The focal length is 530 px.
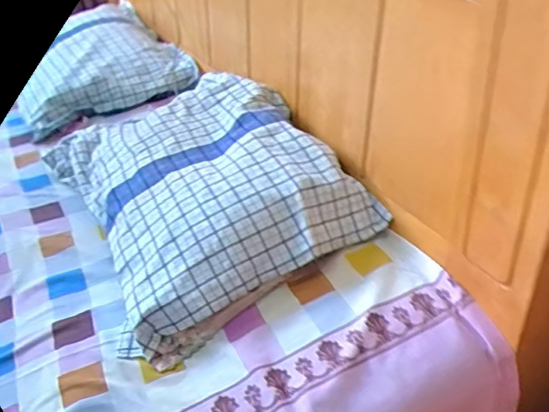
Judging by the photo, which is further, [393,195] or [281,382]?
[393,195]

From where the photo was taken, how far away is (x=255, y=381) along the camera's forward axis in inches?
23.86

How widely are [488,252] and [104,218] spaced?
58.0 cm

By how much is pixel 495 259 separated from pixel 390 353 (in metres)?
0.160

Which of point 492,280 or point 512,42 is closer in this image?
point 512,42

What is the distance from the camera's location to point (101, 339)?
69.0 centimetres

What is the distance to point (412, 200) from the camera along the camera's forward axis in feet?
2.304

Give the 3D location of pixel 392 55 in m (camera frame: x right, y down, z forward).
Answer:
(0.150, -0.191, 0.670)

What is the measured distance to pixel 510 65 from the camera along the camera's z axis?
47.7 cm

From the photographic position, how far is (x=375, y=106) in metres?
0.716

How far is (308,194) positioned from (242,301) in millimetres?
171

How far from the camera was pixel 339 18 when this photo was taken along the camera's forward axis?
27.94 inches

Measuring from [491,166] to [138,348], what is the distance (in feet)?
1.531

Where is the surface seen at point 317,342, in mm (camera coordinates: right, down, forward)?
(51, 163, 631)

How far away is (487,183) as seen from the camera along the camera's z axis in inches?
22.08

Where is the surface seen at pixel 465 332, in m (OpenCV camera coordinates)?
(0.228, 0.151, 0.629)

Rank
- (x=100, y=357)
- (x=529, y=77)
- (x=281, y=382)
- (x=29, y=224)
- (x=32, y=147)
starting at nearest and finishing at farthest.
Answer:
1. (x=529, y=77)
2. (x=281, y=382)
3. (x=100, y=357)
4. (x=29, y=224)
5. (x=32, y=147)

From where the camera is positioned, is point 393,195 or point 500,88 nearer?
point 500,88

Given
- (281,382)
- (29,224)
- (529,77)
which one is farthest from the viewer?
(29,224)

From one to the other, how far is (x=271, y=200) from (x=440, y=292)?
25.0cm

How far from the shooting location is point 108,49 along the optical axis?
3.937ft

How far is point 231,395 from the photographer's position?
0.600 metres

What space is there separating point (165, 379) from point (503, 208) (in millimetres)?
436
